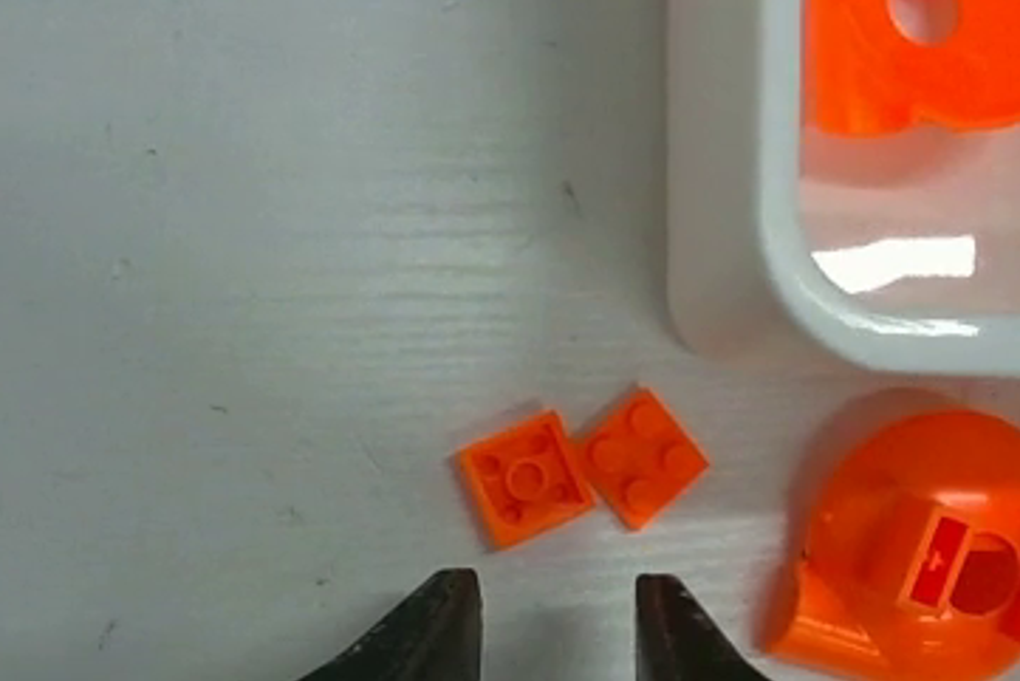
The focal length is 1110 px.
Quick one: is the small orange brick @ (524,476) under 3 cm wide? yep
